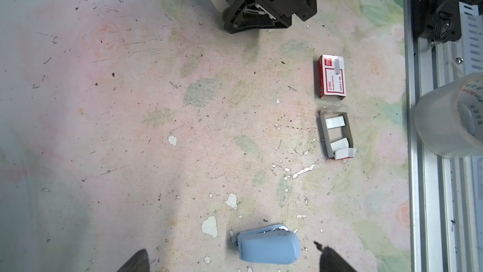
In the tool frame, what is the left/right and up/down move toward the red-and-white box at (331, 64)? Right by 13.1cm and up by 5.3cm
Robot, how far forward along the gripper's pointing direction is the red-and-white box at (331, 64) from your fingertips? About 21.1cm
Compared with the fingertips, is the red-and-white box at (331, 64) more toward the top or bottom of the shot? Top
